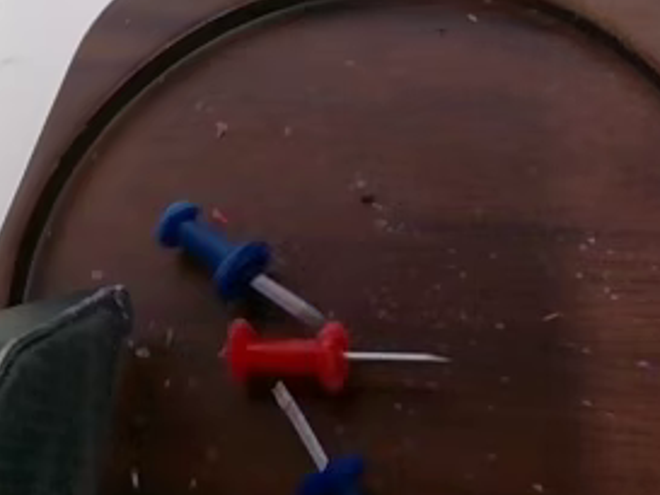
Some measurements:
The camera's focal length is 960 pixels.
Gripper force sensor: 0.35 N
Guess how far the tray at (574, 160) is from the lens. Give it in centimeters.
10.6 centimetres.
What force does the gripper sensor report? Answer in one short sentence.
The gripper sensor reports 0.35 N.
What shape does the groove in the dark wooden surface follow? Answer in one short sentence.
The groove follows a rounded curve.
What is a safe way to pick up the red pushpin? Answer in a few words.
By its plastic head
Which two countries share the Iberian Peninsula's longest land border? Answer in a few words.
Spain and Portugal
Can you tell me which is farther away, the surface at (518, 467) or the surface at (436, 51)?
The surface at (436, 51).
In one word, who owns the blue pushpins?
Unknown
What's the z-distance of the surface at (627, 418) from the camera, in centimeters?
9.2 centimetres.
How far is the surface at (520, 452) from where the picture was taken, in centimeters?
9.3 centimetres.
